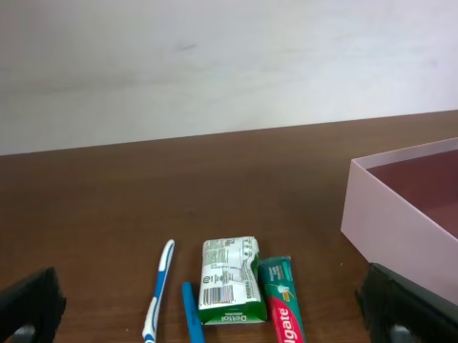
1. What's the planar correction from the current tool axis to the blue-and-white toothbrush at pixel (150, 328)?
Left by 5.2 cm, down by 15.7 cm
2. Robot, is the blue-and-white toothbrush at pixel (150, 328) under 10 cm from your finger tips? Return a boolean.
False
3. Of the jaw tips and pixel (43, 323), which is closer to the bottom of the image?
Pixel (43, 323)
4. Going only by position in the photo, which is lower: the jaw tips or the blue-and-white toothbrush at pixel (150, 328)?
The blue-and-white toothbrush at pixel (150, 328)
